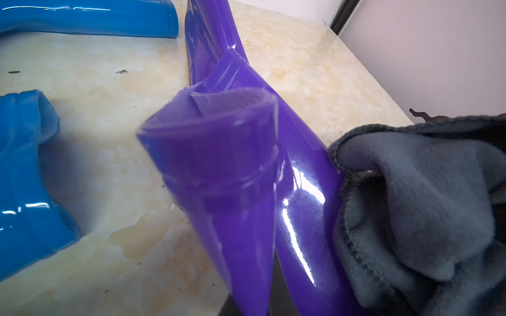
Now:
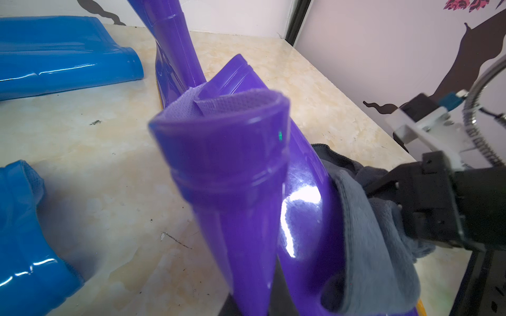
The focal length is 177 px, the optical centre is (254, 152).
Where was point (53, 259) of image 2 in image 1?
[46, 204]
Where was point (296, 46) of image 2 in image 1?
[341, 36]
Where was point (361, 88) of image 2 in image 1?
[410, 93]
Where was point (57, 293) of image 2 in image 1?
[47, 243]
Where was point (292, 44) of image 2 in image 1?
[338, 33]
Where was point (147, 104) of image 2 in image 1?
[177, 63]
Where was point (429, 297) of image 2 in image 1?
out of view
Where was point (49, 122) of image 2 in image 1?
[76, 62]
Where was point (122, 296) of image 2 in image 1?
[118, 263]
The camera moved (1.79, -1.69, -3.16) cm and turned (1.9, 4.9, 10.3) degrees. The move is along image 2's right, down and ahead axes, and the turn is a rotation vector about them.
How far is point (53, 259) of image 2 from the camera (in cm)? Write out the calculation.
Match in image 1: (46, 204)
Lens distortion: small, but non-square pixels can throw off triangulation
Depth by eye ≈ 12.0 cm
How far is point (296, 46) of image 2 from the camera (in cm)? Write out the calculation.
Match in image 1: (341, 36)
Lens distortion: small, but non-square pixels can throw off triangulation
Depth by eye ≈ 72.8 cm
